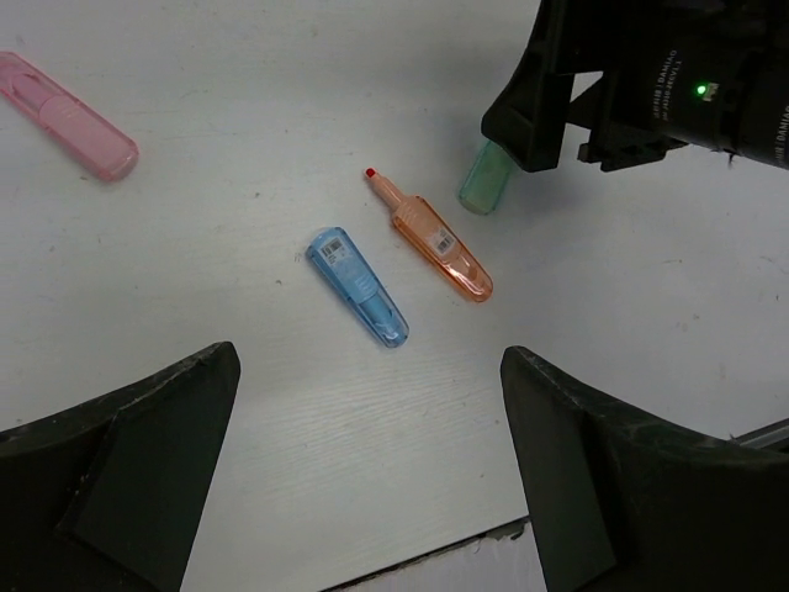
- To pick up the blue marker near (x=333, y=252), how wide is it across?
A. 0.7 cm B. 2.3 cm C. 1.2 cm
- B
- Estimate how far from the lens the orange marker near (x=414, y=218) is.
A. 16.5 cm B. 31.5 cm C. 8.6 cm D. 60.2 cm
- B
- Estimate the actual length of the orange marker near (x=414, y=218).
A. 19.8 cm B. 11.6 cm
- B
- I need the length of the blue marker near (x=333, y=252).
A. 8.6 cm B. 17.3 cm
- A
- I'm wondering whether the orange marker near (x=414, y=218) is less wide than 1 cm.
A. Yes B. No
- B
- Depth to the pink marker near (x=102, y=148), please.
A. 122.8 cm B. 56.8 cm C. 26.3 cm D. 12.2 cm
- C
